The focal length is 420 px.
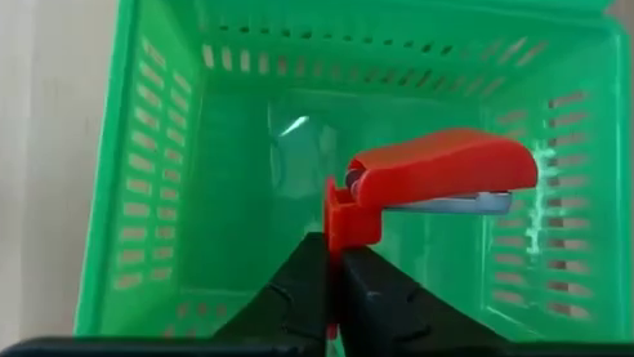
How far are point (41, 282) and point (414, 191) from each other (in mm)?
146

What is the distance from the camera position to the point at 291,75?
6.56 inches

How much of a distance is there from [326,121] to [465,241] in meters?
0.075

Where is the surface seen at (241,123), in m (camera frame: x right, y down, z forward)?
(-0.031, -0.022, 0.167)

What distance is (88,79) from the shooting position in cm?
16.5

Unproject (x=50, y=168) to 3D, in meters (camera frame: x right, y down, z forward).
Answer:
(-0.105, -0.004, 0.158)

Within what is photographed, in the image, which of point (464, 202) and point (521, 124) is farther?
point (521, 124)

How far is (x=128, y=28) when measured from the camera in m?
0.113

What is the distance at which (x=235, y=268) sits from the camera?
15.9cm

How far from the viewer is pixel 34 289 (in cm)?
15.2

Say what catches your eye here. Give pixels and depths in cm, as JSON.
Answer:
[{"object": "small red stapler", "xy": [431, 174], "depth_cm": 9.0}]

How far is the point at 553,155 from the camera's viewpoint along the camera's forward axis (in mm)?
149

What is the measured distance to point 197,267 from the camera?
0.156 meters

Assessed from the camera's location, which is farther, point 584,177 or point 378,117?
point 378,117

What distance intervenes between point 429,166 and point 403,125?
91 mm

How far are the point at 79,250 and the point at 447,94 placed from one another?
16.1cm

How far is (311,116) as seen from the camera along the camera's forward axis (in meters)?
0.172

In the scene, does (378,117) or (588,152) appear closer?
(588,152)
